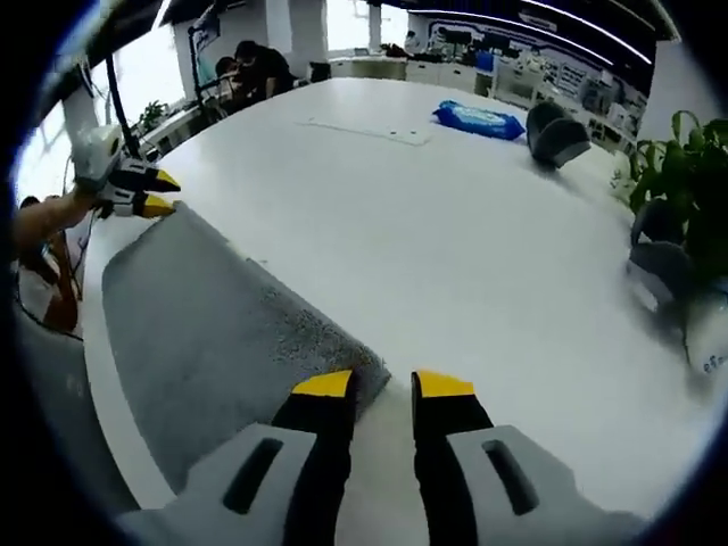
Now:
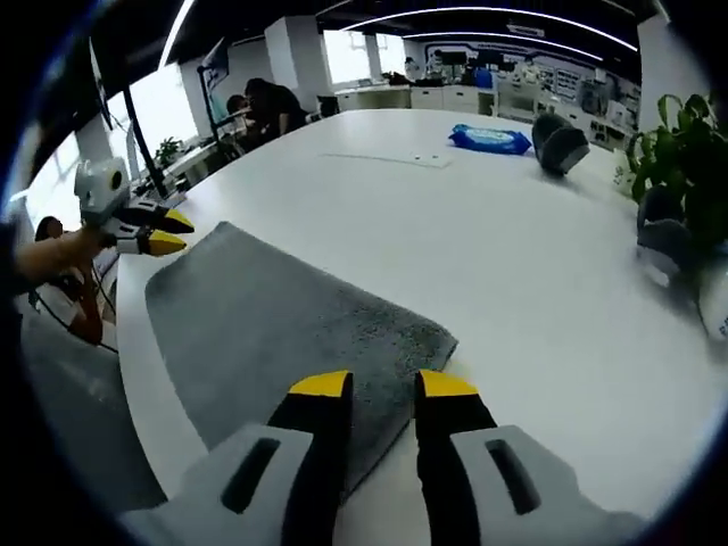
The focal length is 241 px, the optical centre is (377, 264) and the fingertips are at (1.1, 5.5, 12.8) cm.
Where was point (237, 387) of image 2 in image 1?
[184, 387]
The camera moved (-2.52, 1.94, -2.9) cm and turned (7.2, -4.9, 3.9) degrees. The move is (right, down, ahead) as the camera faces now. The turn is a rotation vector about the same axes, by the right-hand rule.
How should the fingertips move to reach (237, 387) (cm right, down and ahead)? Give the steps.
Same point in image 1: (184, 387)
Lens distortion: too large to triangulate
Depth by eye ≈ 14.0 cm
Right of the camera ≈ -10.5 cm
Down from the camera ≈ 9.2 cm
Offset = (right, down, depth) − fingertips = (-10.5, 9.2, 14.0) − (1.1, 5.5, 12.8) = (-11.6, 3.7, 1.2) cm
Is that point where the fingertips would close? no
